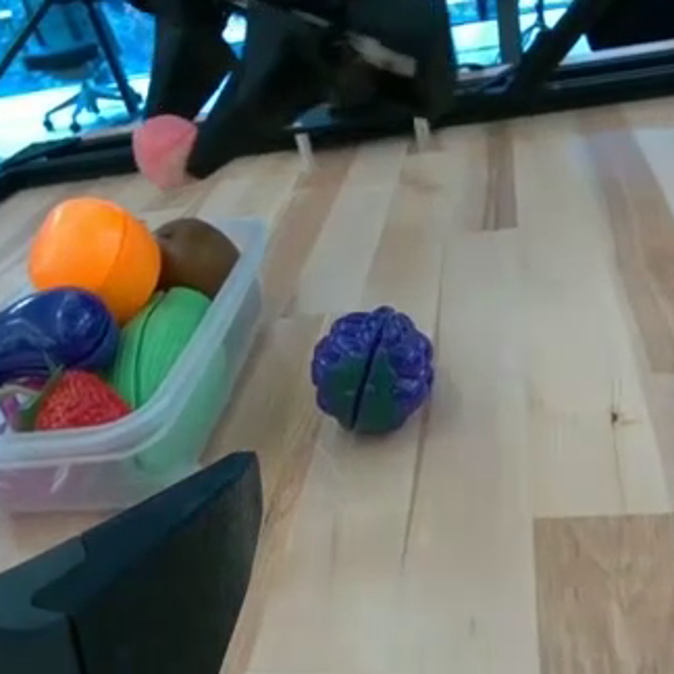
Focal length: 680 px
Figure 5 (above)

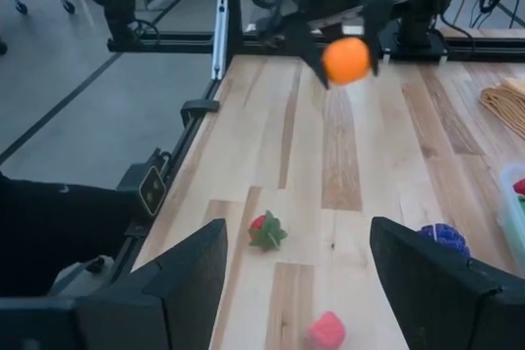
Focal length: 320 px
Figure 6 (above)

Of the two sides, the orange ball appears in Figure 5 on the left.
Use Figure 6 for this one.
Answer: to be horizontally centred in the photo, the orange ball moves left.
